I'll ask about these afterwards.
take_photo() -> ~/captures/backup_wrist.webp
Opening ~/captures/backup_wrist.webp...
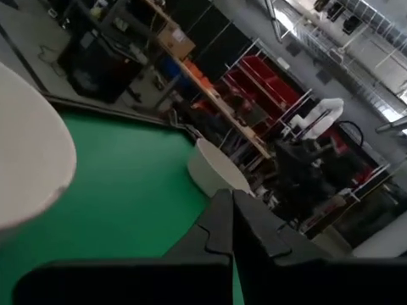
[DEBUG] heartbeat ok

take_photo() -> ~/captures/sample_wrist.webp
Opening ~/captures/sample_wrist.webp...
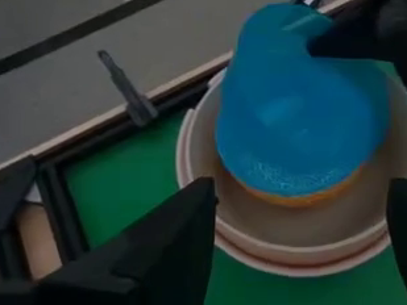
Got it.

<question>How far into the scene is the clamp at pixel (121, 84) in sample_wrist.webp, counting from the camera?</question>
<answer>0.44 m</answer>
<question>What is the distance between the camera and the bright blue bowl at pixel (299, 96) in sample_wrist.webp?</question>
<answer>0.29 m</answer>
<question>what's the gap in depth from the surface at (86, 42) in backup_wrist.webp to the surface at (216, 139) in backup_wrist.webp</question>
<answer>0.84 m</answer>
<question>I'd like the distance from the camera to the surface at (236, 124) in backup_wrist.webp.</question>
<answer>3.15 m</answer>
